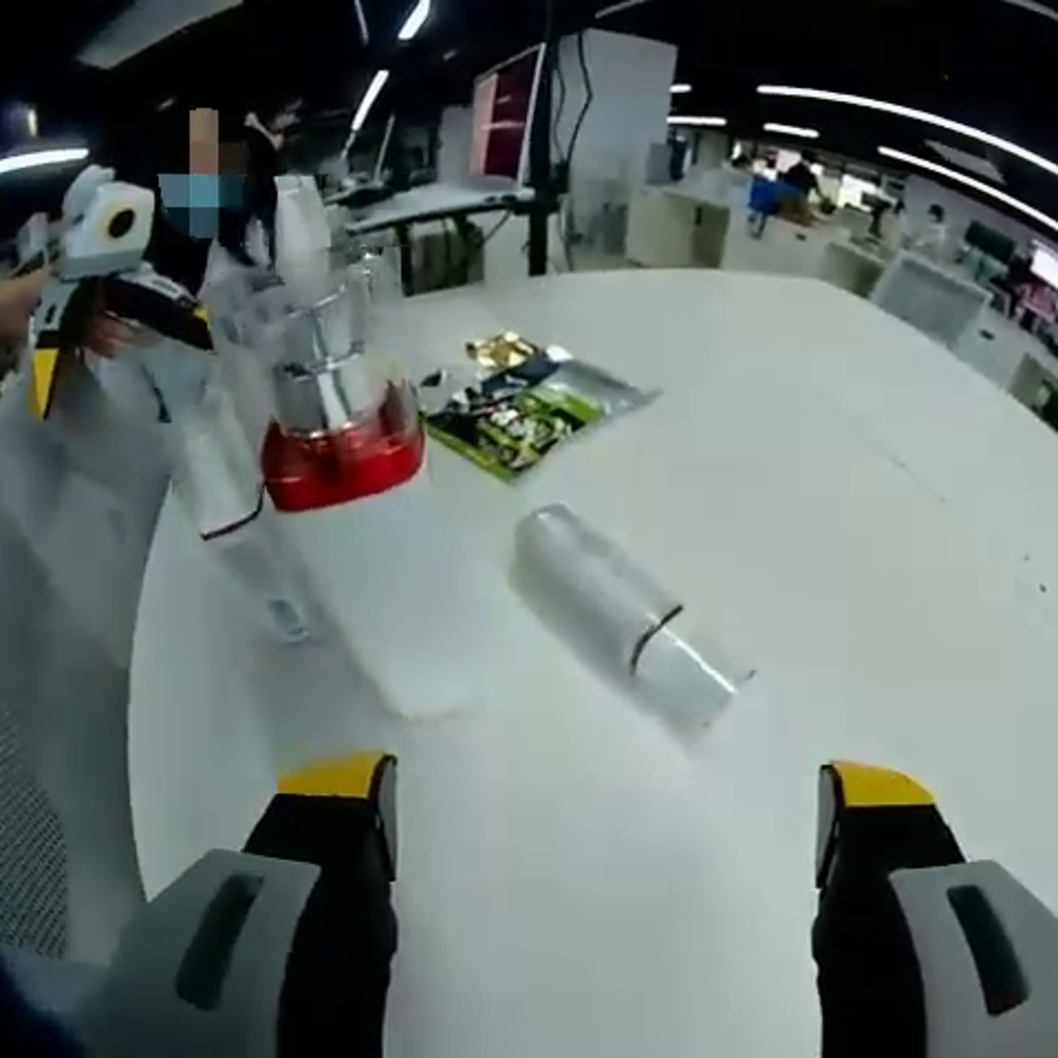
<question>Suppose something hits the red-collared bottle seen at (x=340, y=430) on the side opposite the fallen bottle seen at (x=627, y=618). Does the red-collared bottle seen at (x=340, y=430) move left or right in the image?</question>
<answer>right</answer>
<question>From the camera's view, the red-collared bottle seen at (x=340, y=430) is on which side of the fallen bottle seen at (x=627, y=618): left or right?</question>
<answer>left</answer>
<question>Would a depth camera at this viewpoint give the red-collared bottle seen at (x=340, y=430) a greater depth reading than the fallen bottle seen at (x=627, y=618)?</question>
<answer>no</answer>
